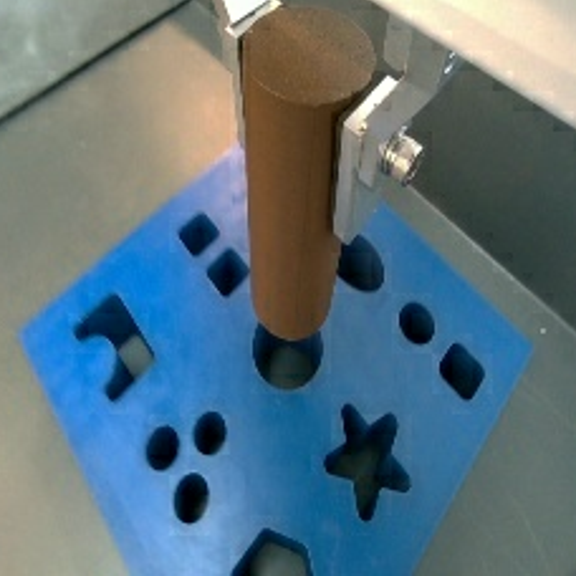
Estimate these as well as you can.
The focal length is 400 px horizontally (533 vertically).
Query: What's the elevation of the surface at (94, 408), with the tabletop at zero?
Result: 5.0 centimetres
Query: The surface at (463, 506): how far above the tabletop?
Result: 0.0 centimetres
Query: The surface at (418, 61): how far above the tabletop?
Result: 21.2 centimetres
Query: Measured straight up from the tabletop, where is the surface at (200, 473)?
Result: 5.0 centimetres
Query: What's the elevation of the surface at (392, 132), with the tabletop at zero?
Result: 20.1 centimetres
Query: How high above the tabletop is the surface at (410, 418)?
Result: 5.0 centimetres
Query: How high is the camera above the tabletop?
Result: 27.6 centimetres
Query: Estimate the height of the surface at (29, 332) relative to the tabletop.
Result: 4.9 centimetres
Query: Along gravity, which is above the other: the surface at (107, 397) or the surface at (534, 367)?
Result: the surface at (107, 397)
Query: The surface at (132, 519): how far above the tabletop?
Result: 5.1 centimetres
